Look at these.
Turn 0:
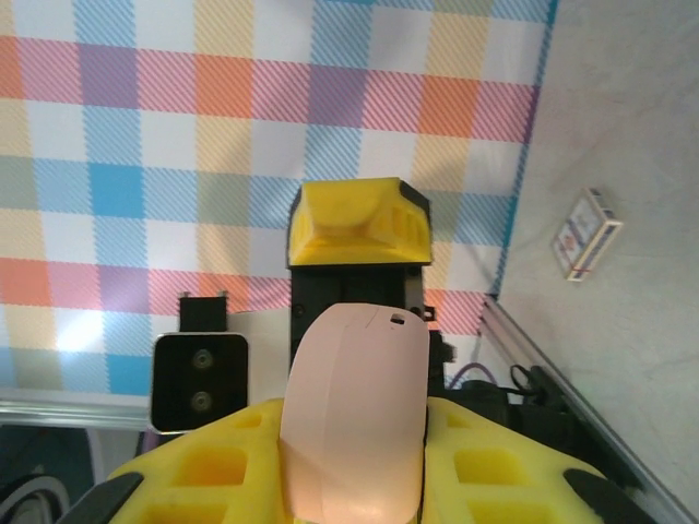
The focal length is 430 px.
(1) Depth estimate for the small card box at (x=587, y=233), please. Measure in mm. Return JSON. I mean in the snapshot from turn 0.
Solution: {"answer_mm": 448}
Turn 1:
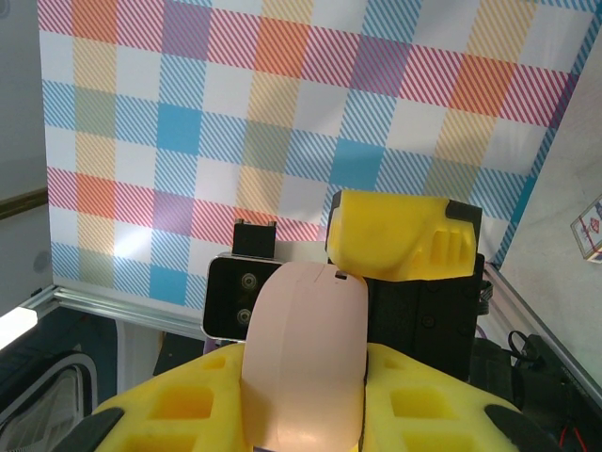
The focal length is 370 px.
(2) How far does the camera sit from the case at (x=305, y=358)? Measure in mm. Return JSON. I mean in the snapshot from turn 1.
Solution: {"answer_mm": 77}
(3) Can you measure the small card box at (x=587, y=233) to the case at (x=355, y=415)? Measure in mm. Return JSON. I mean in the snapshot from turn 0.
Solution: {"answer_mm": 455}
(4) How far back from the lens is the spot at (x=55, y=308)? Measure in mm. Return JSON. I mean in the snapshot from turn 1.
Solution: {"answer_mm": 891}
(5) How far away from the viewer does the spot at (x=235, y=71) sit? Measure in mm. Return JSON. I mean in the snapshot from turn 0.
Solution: {"answer_mm": 651}
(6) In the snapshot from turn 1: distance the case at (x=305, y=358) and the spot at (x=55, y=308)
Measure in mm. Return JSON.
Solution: {"answer_mm": 1018}
